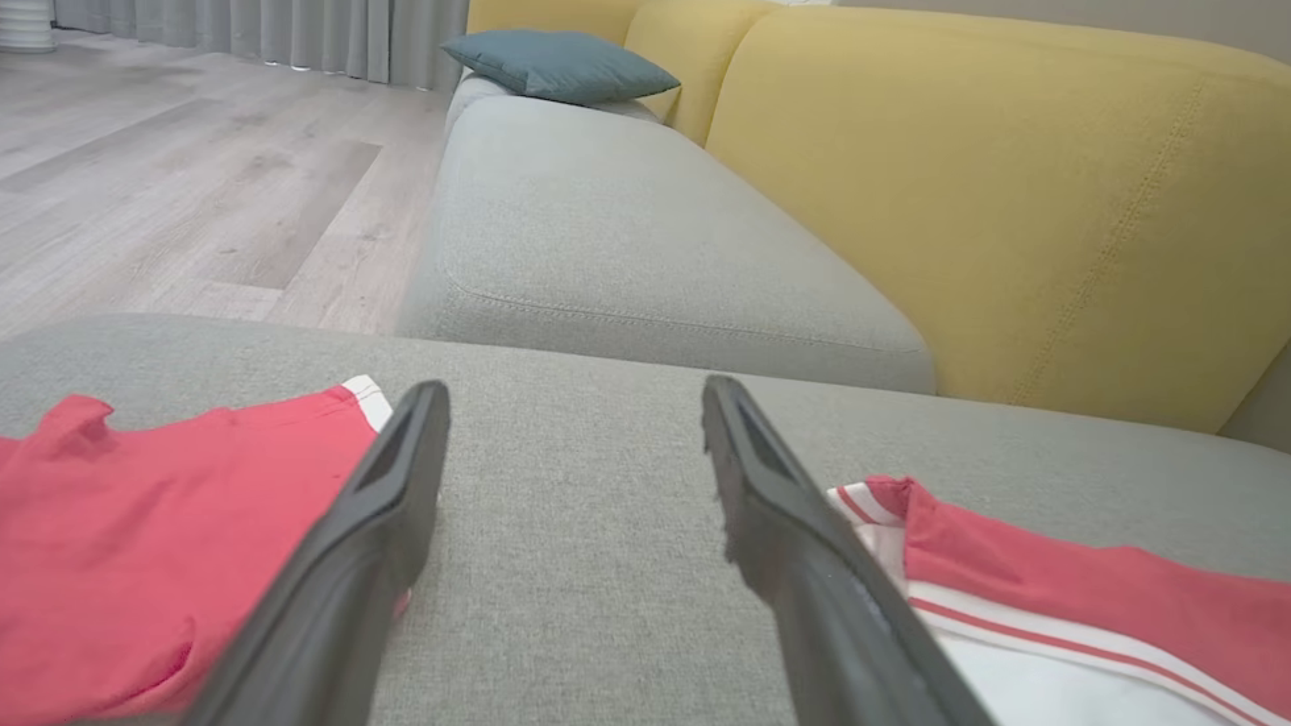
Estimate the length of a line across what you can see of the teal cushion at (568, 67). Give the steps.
Physical size ≈ 54.3 cm
Endpoints: (462, 64), (665, 70)
Size in the image = √((665 − 462)² + (70 − 64)²) = 203 px
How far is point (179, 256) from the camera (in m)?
1.248
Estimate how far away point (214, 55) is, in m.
3.195
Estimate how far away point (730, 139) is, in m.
1.426
